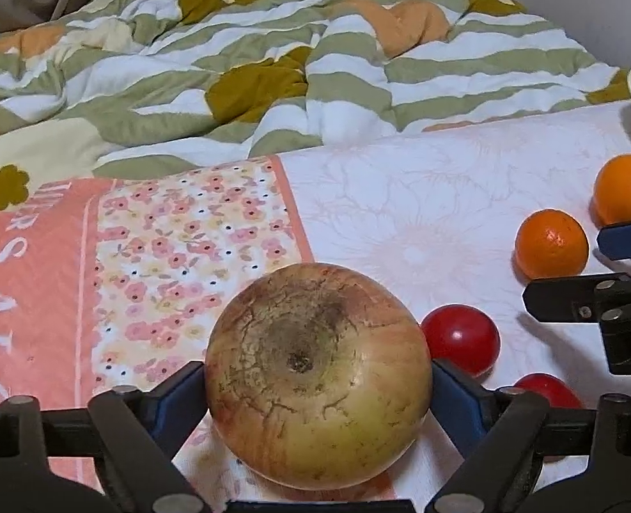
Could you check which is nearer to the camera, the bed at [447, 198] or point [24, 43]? the bed at [447, 198]
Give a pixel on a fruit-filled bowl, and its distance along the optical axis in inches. fruit-filled bowl not found
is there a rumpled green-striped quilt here yep
